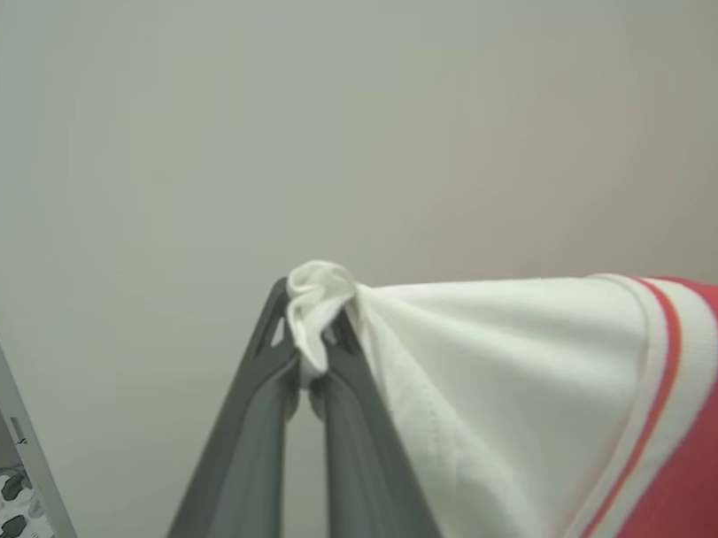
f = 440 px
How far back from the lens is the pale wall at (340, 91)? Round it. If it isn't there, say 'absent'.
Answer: about 26 cm
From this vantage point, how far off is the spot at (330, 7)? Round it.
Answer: about 25 cm
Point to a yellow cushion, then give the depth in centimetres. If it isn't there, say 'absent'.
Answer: absent
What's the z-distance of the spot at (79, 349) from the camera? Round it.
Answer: about 33 cm
